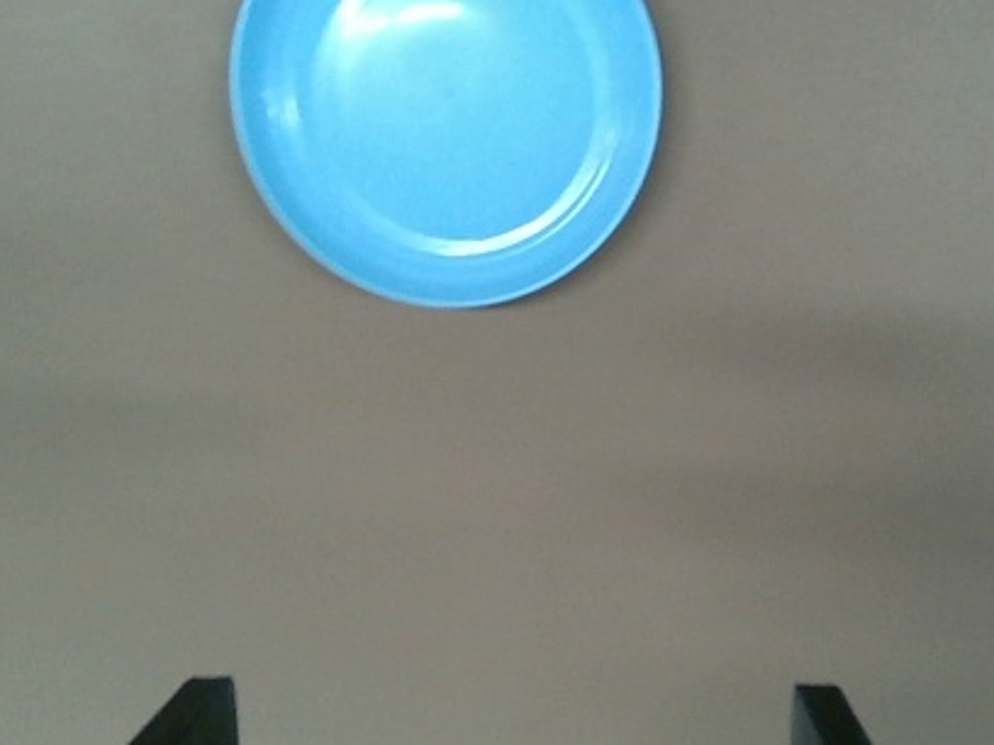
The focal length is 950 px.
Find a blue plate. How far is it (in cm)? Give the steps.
Location: (447, 62)
Opposite edges: (232, 85), (661, 85)
Size in pixels = 661 − 232 = 429 px
Actual size ≈ 20.1 cm
Distance = focal length × actual size ÷ size in pixels = 950 × 20.1 ÷ 429 = 44.5 cm
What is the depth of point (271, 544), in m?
0.522
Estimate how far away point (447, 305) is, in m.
0.467
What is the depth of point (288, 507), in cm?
51.6
